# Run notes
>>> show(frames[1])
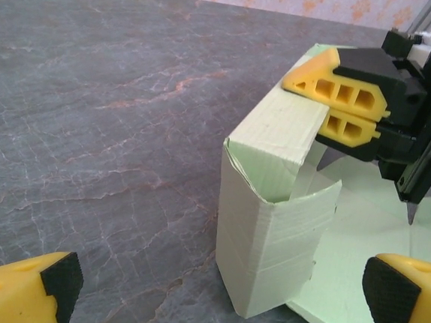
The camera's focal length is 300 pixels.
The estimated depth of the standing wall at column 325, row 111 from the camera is 17.0 cm.
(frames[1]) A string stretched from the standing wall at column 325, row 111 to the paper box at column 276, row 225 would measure 8.2 cm.
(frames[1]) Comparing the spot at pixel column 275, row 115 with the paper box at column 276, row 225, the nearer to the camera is the paper box at column 276, row 225.
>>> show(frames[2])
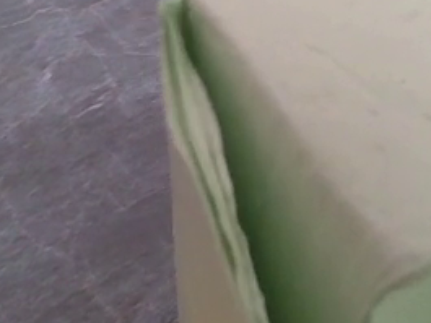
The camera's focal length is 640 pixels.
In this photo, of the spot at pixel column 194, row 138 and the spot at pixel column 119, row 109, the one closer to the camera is the spot at pixel column 194, row 138.
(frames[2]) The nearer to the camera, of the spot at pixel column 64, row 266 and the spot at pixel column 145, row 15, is the spot at pixel column 64, row 266.
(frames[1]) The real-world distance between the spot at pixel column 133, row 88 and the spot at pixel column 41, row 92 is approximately 8.6 cm.
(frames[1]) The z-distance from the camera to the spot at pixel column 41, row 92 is 27.4 cm.
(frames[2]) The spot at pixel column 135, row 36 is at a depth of 20.3 cm.
